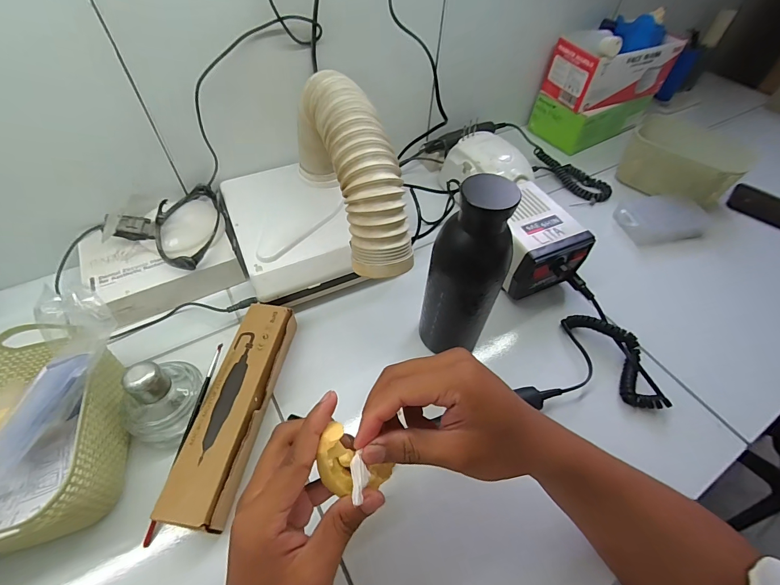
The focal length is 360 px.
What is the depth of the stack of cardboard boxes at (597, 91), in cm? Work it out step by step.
Edges: (529, 129), (685, 40)
Real size ≈ 33.7 cm
Apparent size = √((685 − 529)² + (129 − 40)²) = 180 px
Depth = focal length × real size / apparent size = 360 × 33.7 / 180 = 67.4 cm
